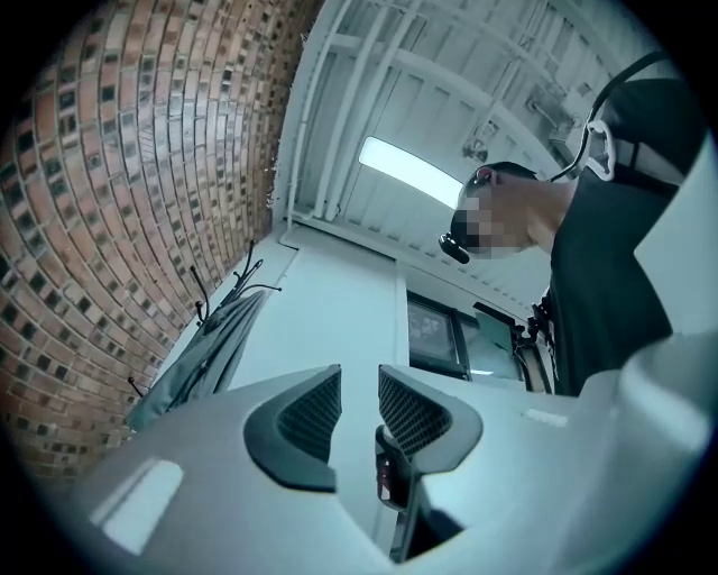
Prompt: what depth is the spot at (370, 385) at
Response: 922 mm.

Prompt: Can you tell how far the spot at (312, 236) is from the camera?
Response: 1661 mm.

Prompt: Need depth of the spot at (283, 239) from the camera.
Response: 1439 mm.

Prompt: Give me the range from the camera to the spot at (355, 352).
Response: 1035 mm.

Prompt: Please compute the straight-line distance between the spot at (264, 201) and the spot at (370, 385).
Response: 1508 mm.

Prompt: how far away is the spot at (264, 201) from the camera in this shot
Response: 1138 mm.

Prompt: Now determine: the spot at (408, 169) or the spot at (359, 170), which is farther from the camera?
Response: The spot at (359, 170).

